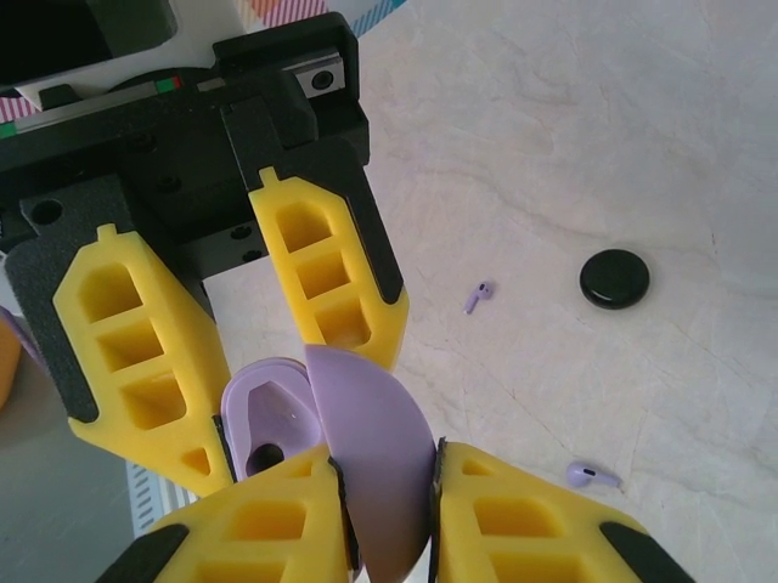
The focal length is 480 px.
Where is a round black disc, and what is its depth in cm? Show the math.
Location: (614, 278)
Endpoints: (614, 249), (614, 309)
Span in the image = 309 - 249 = 60 px
Actual span ≈ 4.8 cm
Distance from the camera = focal length * actual span / span in the image = 480 * 4.8 / 60 = 38.4 cm
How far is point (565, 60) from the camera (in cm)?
49.3
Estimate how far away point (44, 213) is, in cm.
9.9
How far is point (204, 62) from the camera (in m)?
0.115
